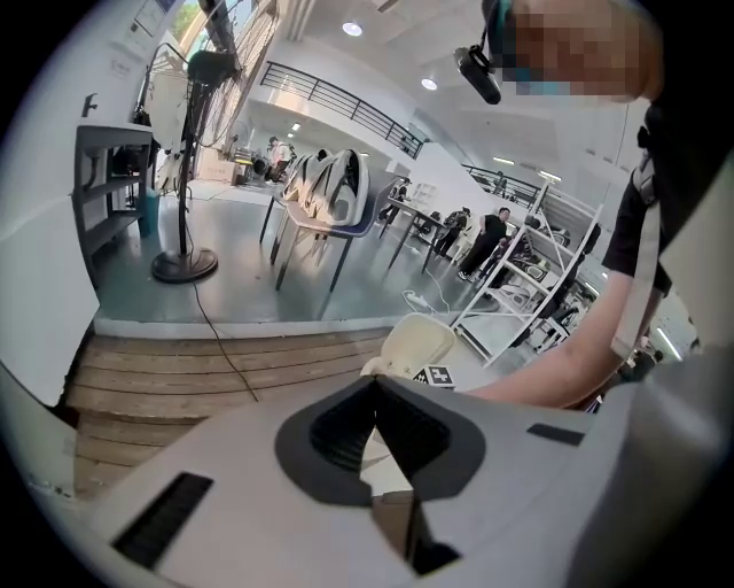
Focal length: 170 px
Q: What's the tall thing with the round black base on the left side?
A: A pedestal fan
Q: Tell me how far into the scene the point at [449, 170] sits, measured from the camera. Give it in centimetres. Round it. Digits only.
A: 439
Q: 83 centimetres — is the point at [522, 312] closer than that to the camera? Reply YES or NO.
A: NO
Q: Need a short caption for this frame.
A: Gripper view of a busy workshop
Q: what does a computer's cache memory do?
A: It keeps frequently used data close to the processor so it can be accessed faster.
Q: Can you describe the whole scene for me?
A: It's a fisheye view over a gripper in a bright, white-walled hall with an upper level behind black railings. A person with a blurred face is close by on the right, and other people are further back near tables and a white metal shelf. There's a wooden platform in front and a shiny greenish floor beyond it.
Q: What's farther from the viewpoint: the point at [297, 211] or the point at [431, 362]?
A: point at [297, 211]
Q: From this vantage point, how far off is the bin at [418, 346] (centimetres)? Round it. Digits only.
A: 52
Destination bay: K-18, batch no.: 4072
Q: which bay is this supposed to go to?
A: It should go to bay K-18.
